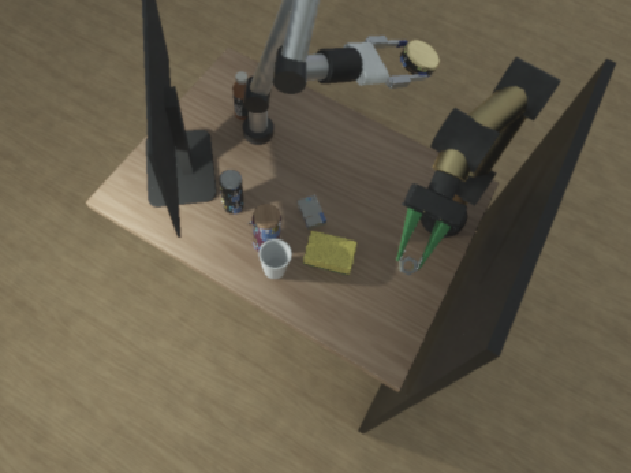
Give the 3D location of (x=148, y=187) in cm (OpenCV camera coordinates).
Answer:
(-42.0, -12.2, 132.0)

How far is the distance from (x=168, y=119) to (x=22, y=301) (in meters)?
1.163

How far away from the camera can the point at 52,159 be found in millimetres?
2152

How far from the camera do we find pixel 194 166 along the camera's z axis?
1357 mm

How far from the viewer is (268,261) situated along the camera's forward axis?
4.160 ft

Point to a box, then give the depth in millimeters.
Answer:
(312, 212), 1316 millimeters

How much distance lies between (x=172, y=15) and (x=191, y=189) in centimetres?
159.3

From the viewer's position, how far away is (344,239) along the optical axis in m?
1.269

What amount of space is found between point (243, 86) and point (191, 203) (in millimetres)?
323

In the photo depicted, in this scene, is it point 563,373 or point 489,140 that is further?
point 563,373

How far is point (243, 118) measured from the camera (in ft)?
4.705

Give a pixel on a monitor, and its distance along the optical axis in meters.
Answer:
(201,163), 1.362 meters

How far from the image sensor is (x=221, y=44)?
248.5 cm

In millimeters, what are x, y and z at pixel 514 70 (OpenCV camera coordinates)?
(375, -314, 992)

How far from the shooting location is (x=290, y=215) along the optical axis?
4.366 feet

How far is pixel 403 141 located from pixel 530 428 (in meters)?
1.121

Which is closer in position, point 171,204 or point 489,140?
point 489,140

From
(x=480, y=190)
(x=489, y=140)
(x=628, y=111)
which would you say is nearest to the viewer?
(x=489, y=140)

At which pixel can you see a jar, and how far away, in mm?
[265, 224], 1145 mm

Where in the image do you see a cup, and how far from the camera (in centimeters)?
(275, 257), 126.4 centimeters

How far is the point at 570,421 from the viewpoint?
1883mm
